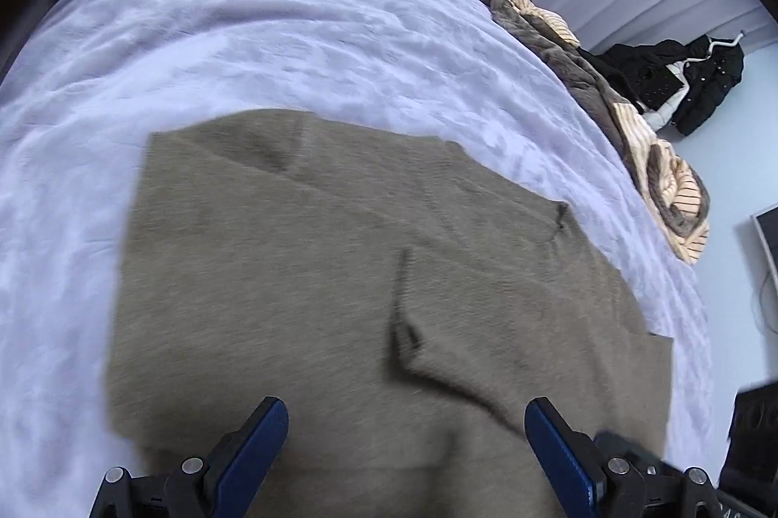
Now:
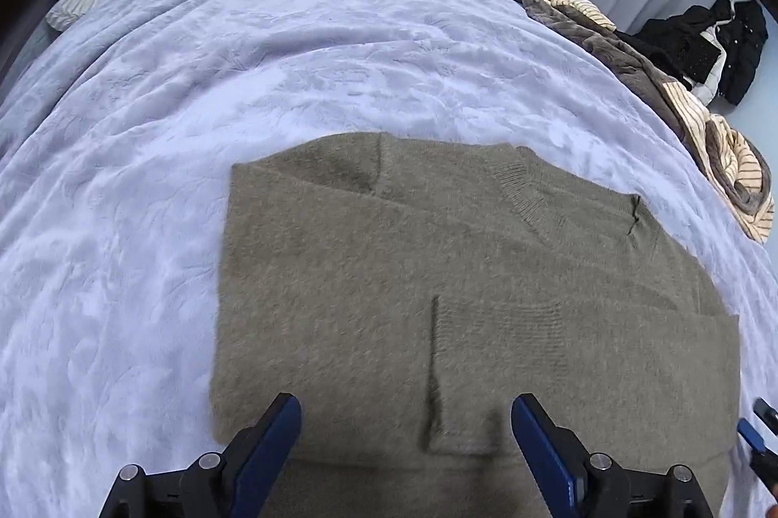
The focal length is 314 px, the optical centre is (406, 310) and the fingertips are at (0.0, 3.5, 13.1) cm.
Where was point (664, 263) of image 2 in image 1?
[585, 272]
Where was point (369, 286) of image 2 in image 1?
[268, 271]
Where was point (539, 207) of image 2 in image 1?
[458, 204]
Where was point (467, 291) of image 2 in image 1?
[370, 283]
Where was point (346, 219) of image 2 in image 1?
[254, 198]
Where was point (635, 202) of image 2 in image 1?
[562, 210]
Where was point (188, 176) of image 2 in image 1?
[108, 141]
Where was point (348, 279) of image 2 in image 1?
[247, 262]
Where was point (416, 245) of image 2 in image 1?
[322, 232]
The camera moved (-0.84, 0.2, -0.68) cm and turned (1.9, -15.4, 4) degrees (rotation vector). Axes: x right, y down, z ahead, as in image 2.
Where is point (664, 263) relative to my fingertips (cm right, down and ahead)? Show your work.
Match in image 1: (585, 272)
Lens distortion: too large to triangulate
Depth ≈ 20.9 cm
Right of the camera ≈ 23.3 cm
Down from the camera ≈ -4.2 cm
From the fingertips = (right, down, depth) - fingertips = (23.3, -4.2, 20.9) - (0.0, 3.5, 13.1) = (23.3, -7.7, 7.8) cm
Between the fingers? no
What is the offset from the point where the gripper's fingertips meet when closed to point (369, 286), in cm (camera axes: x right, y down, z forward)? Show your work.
Match in image 1: (268, 271)
Lens distortion: too large to triangulate
Depth ≈ 15.4 cm
Right of the camera = (x - centre x) · depth / focal length = (369 - 406) · 15.4 / 314 = -1.8 cm
Down from the camera = (y - centre y) · depth / focal length = (286 - 310) · 15.4 / 314 = -1.2 cm
From the fingertips = (right, down, depth) - fingertips = (-1.8, -1.2, 15.4) - (0.0, 3.5, 13.1) = (-1.8, -4.7, 2.3) cm
Between the fingers? no
